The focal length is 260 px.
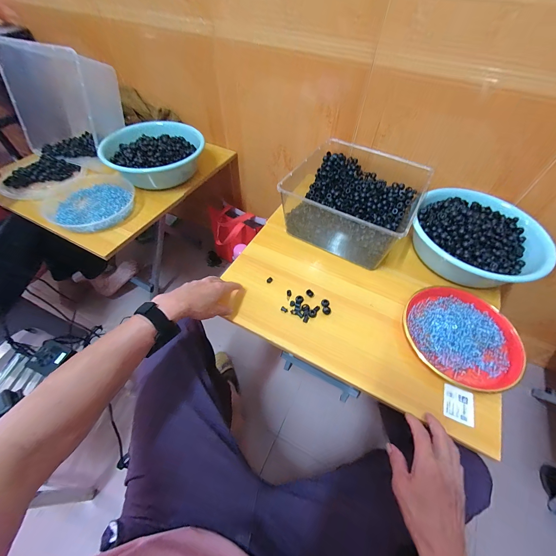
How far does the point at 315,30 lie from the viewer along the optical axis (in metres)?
0.584

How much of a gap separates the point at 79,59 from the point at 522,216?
1.074 meters

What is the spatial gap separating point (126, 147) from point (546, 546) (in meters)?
1.559

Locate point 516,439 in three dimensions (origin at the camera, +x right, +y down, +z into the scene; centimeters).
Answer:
(76.9, 51.9, 83.9)

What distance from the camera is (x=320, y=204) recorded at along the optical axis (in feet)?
2.335

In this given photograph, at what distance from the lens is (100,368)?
31.3 centimetres

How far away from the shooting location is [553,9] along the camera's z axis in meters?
0.423

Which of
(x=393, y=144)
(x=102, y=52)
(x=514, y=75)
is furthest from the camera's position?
(x=102, y=52)

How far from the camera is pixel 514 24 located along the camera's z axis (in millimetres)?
453

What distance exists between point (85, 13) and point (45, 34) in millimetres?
190

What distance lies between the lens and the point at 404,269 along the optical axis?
667mm

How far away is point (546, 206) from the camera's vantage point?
0.619m

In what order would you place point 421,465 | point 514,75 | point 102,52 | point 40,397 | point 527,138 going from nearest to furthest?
point 40,397
point 421,465
point 514,75
point 527,138
point 102,52

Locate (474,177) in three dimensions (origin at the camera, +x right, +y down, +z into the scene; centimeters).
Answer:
(48.4, -24.7, 64.2)

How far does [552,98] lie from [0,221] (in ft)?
4.158

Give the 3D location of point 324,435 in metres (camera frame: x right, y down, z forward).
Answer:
(0.153, 0.511, 0.848)

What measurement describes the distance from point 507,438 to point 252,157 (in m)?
1.258

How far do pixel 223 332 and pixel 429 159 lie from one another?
2.850ft

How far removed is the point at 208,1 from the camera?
0.613 meters

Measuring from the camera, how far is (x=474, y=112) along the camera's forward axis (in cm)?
56.6

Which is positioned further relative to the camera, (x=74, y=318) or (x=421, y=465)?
(x=74, y=318)

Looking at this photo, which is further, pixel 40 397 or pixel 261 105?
pixel 261 105

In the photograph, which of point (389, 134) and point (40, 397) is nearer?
point (40, 397)
